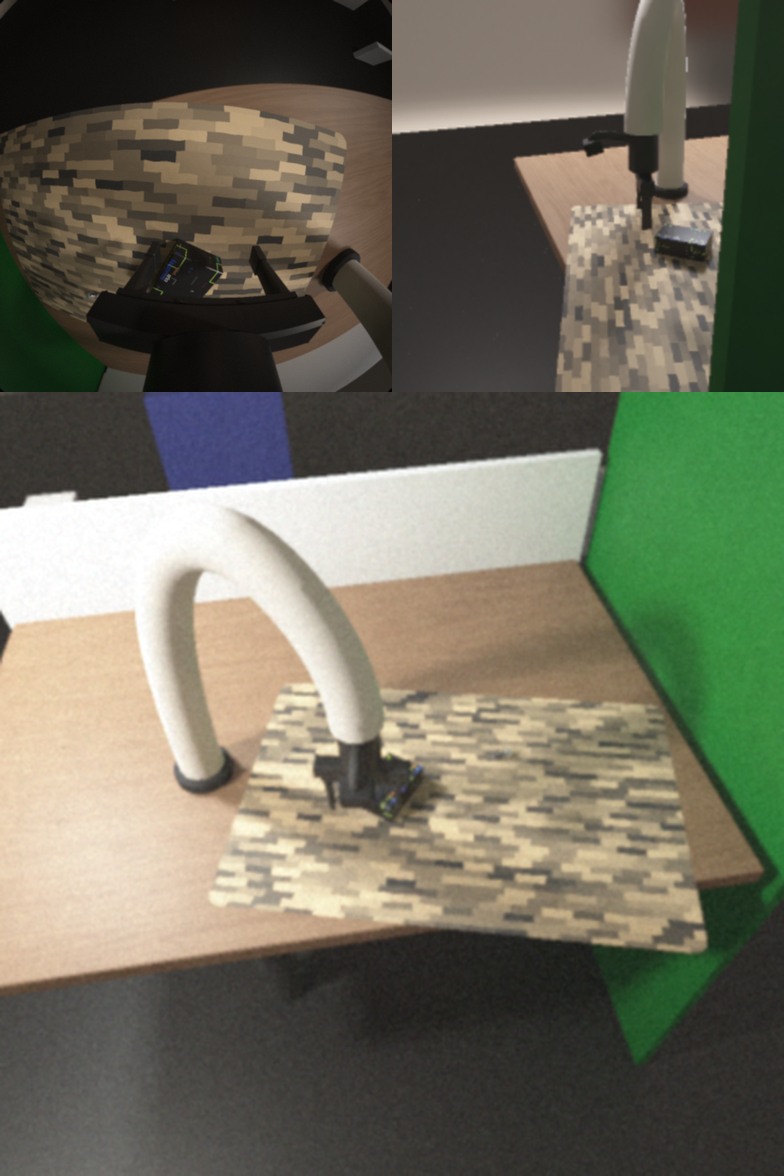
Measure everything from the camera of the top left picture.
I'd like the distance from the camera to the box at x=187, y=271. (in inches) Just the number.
7.0
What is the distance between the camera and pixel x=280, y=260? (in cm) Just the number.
21.4
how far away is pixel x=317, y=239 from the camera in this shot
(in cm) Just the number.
20.6
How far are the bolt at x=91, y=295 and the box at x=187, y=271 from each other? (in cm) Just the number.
21.3
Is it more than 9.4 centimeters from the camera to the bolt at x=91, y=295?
Yes
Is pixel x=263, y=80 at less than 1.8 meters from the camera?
Yes
